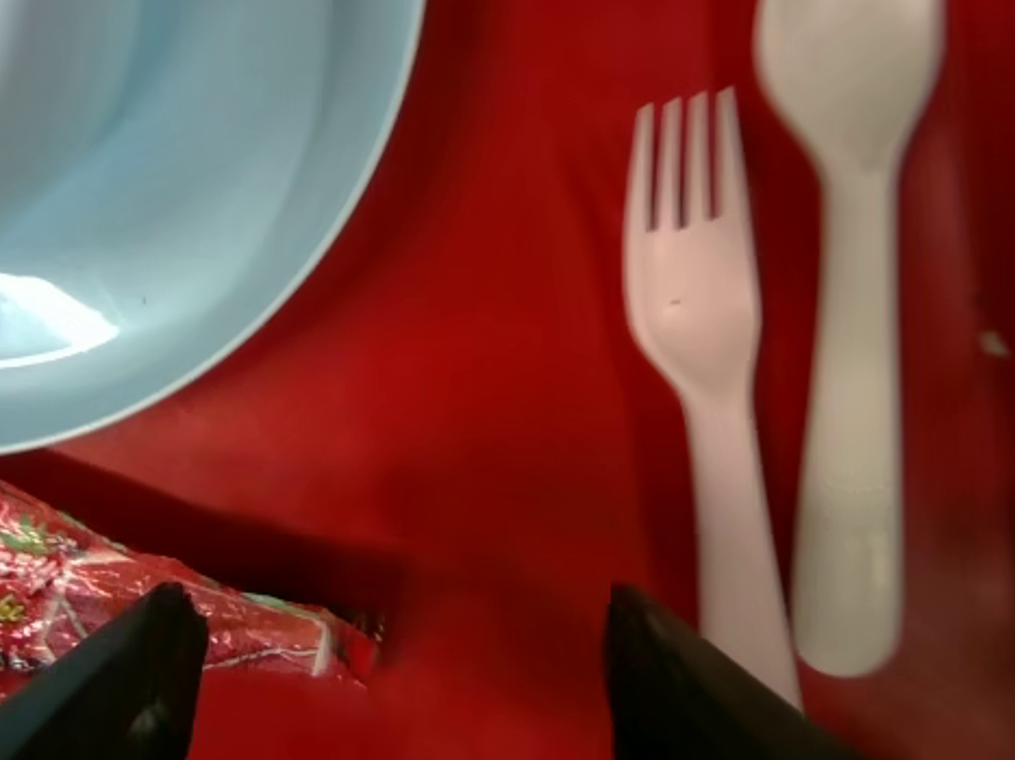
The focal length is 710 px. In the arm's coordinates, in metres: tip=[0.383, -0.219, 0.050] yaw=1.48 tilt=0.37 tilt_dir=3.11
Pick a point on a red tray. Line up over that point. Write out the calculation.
Red tray: pixel (418, 463)
Spot straight below the gripper: (404, 509)
Gap right in the picture ≈ 0.002 m
Gap up in the picture ≈ 0.010 m
Picture right, in the arm's axes = (cos(yaw), sin(yaw)) = (cos(1.48), sin(1.48)) = (0.091, 0.996)
Picture up, in the arm's axes = (-sin(yaw), cos(yaw)) = (-0.996, 0.091)
Move = gap right * picture right + gap up * picture up = 0.002 * (0.091, 0.996) + 0.010 * (-0.996, 0.091) = (-0.010, 0.003) m
Goal = tip + move = (0.383, -0.219) + (-0.010, 0.003) = (0.373, -0.216) m
Length of the move = sqrt((-0.010)^2 + 0.003^2) = 0.010 m
Lined up before moving (within 0.02 m)? 0.010 < 0.02, so yes
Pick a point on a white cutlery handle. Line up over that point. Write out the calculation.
White cutlery handle: pixel (848, 589)
Spot straight below the gripper: (404, 509)
Gap right in the picture ≈ 0.090 m
Gap up in the picture ≈ -0.013 m
Picture right, in the arm's axes = (cos(yaw), sin(yaw)) = (cos(1.48), sin(1.48)) = (0.091, 0.996)
Picture up, in the arm's axes = (-sin(yaw), cos(yaw)) = (-0.996, 0.091)
Move = gap right * picture right + gap up * picture up = 0.090 * (0.091, 0.996) + (-0.013) * (-0.996, 0.091) = (0.021, 0.088) m
Goal = tip + move = (0.383, -0.219) + (0.021, 0.088) = (0.404, -0.131) m
Length of the move = sqrt(0.021^2 + 0.088^2) = 0.090 m
Lined up before moving (within 0.02 m)? 0.090 >= 0.02, so no
